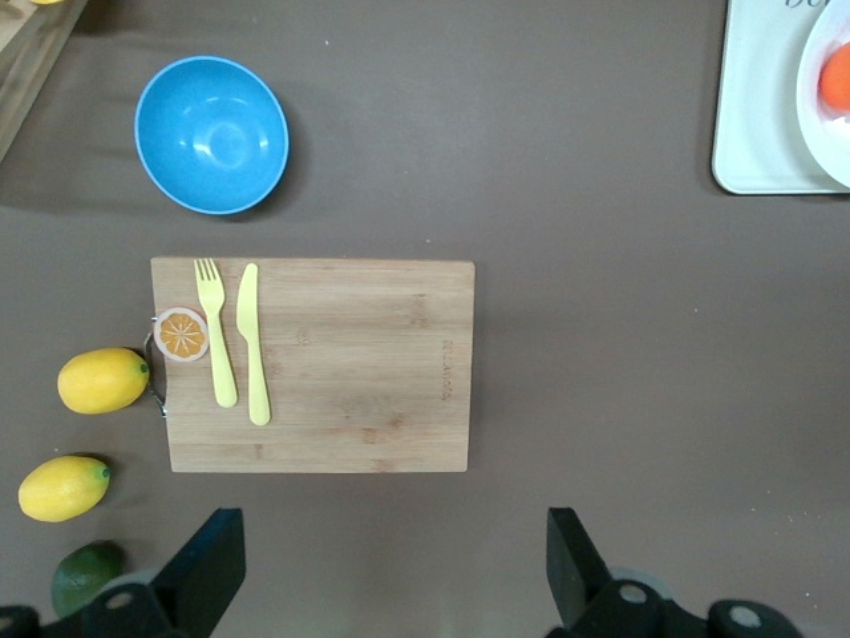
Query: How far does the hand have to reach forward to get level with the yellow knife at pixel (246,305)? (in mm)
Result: 374 millimeters.
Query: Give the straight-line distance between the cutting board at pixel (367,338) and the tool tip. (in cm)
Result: 39.2 centimeters.
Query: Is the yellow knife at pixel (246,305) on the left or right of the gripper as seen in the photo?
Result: Left.
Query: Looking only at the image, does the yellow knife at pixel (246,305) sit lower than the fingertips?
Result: No.
